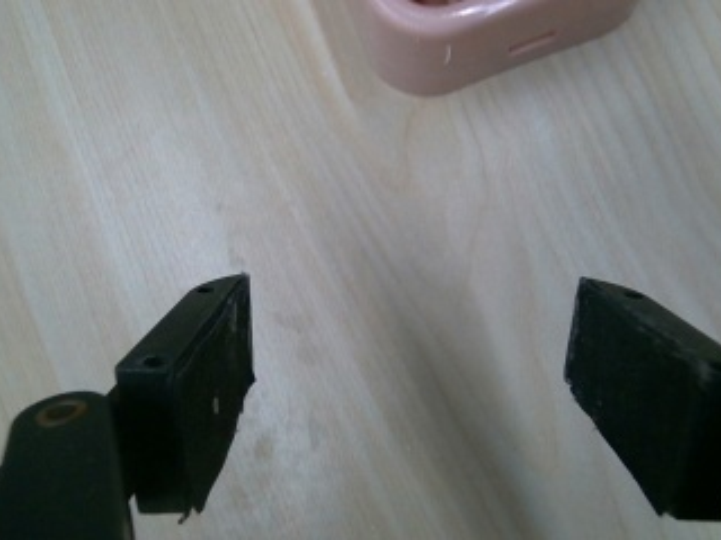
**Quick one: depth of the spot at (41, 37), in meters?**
0.166

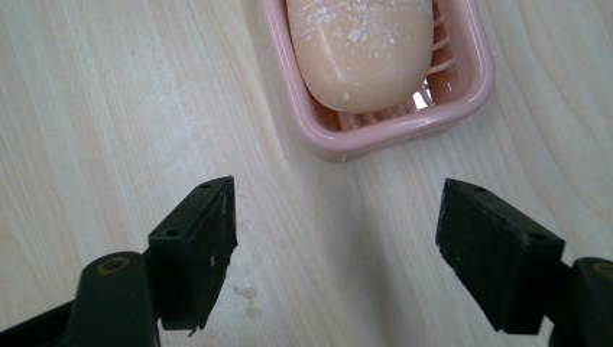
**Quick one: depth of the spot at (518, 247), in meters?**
0.065

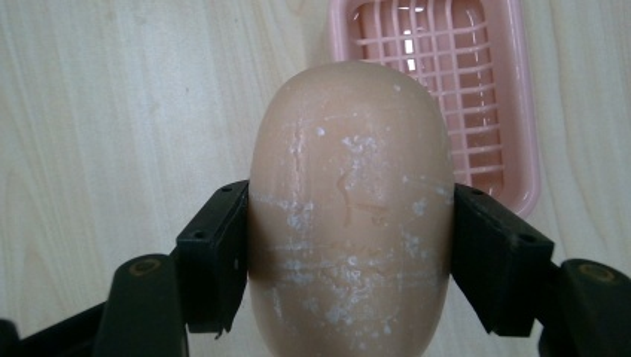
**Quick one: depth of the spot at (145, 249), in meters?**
0.175

